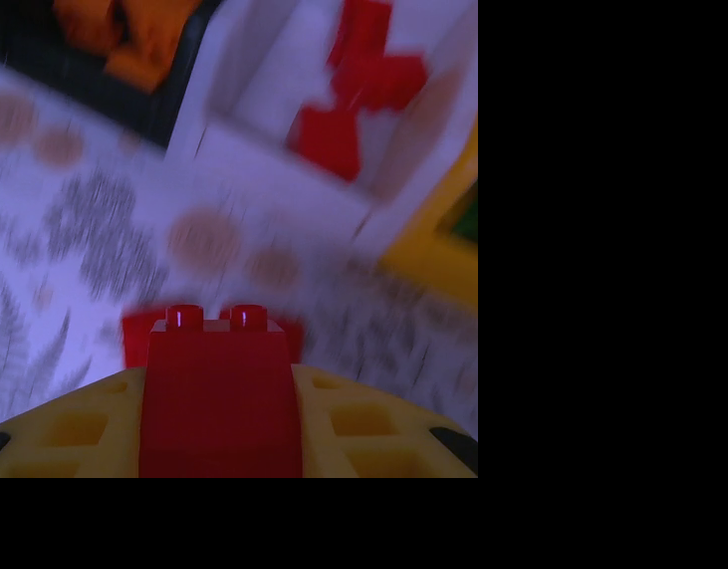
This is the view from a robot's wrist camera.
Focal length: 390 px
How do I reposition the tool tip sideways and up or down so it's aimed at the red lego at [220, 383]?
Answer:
0 mm right / 12 mm up.
